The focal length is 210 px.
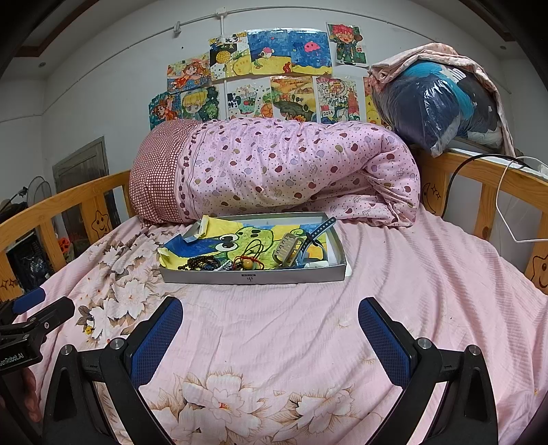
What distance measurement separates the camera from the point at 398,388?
0.14 metres

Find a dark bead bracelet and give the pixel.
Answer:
[201, 263]

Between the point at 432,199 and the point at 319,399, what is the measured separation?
0.61 meters

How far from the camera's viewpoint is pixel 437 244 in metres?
0.34

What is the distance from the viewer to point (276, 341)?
0.24 metres

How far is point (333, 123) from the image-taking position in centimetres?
109.7

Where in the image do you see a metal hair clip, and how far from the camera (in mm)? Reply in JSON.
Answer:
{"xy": [288, 252], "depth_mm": 363}

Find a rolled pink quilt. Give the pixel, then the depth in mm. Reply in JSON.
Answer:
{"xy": [281, 171], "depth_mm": 495}

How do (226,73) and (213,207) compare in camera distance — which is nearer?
(213,207)

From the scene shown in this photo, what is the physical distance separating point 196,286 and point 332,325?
0.788 ft

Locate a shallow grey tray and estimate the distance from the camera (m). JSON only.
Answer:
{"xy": [253, 276], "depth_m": 0.344}

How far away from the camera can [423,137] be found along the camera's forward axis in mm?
399

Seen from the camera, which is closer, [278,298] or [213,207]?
[278,298]

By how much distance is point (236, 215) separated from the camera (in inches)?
22.32

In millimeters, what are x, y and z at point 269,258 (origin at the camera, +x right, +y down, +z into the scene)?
(-3, 40, 428)

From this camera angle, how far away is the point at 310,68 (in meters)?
0.95

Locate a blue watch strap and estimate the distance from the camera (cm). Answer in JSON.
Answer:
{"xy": [320, 231], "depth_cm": 33.0}

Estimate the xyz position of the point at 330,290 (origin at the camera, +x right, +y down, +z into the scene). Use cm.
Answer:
(9.5, 8.3, 31.6)

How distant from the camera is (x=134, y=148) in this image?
1153 mm

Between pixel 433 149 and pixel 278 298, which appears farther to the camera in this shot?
pixel 433 149

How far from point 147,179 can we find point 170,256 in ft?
1.09

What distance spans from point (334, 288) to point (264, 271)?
11.6cm
